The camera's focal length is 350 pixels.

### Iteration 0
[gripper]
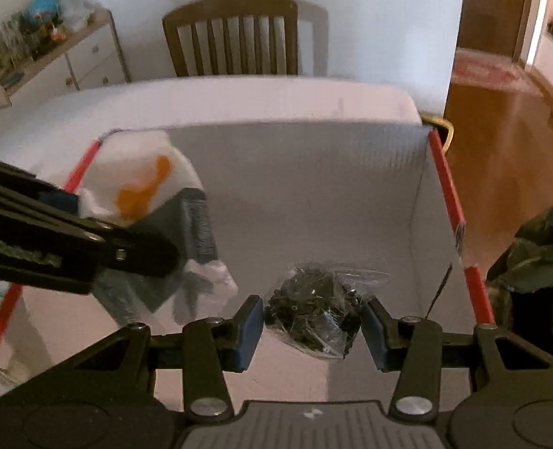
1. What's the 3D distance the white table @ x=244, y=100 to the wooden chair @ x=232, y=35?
72.4 centimetres.
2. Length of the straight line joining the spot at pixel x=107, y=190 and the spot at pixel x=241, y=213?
18.5 centimetres.
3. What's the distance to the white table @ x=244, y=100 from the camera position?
49.0 centimetres.
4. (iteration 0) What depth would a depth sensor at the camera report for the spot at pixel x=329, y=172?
27.5 centimetres.

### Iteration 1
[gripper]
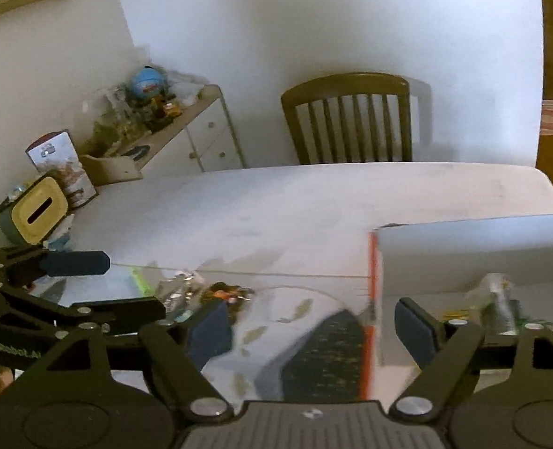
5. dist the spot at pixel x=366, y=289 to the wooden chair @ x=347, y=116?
93.3 centimetres.
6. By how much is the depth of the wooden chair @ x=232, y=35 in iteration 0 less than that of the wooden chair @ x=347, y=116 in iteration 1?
17.8 centimetres.
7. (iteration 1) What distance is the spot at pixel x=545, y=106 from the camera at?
212.1 centimetres.
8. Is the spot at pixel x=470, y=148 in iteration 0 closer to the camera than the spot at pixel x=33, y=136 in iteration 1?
No.
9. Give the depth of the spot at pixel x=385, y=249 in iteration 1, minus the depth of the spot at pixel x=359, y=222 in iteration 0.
5.8 centimetres.
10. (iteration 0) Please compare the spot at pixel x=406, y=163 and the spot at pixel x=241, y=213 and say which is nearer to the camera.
The spot at pixel x=406, y=163.
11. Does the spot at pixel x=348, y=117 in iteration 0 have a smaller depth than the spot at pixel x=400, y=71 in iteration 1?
Yes.
